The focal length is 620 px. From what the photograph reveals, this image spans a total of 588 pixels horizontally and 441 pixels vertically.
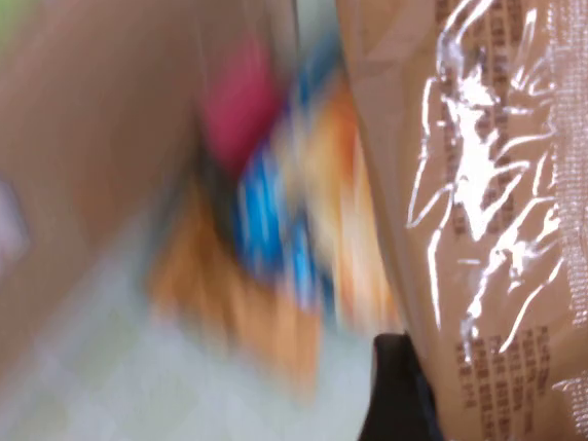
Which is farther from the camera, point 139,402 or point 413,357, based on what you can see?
point 139,402

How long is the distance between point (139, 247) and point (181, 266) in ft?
0.083

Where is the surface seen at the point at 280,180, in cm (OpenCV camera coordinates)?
(-0.7, -2.0, 30.7)

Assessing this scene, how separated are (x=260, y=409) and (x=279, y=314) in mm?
46

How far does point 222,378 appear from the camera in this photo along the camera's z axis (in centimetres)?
29.8

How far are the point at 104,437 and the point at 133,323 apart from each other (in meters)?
0.054

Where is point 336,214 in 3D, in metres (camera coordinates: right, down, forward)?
(0.021, -0.003, 0.308)

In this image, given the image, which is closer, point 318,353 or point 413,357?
point 413,357

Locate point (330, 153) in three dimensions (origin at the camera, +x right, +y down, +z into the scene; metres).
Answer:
(0.018, -0.033, 0.308)

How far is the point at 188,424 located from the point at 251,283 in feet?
0.237

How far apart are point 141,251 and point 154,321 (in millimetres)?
36

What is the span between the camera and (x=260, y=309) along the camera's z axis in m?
0.303

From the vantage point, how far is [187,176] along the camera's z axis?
31.4 centimetres

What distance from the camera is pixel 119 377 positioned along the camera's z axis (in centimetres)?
30.1

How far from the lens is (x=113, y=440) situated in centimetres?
29.4

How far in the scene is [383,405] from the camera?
0.281 feet

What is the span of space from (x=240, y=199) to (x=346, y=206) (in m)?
0.053

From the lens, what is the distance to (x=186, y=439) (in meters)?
0.293

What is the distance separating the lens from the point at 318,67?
0.318 m

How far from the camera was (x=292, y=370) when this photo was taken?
0.297 meters
